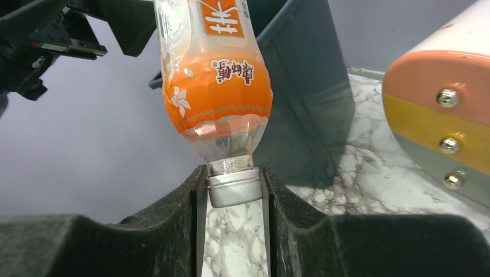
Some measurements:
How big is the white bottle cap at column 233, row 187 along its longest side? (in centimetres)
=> about 2.6 centimetres
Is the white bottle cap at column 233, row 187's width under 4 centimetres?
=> yes
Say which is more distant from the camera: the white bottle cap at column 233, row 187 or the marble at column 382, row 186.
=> the marble
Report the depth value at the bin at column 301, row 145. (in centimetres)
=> about 42.8 centimetres
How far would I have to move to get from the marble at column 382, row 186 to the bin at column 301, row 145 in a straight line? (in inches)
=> about 7.0 inches
